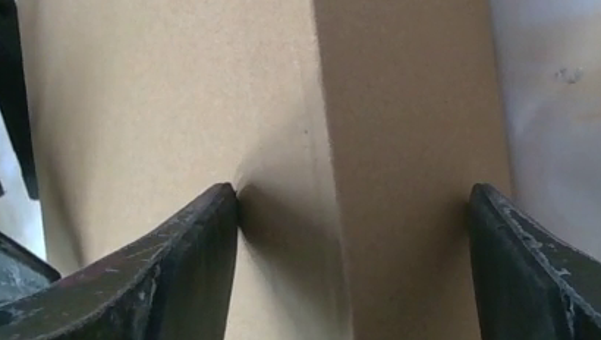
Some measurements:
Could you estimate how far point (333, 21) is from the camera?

12.4 cm or so.

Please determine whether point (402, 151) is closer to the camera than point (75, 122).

yes

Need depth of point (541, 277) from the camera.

The camera is 9.0 cm from point (541, 277).

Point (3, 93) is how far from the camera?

About 30.4 cm.

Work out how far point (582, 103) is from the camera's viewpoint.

Depth: 14.6 cm.

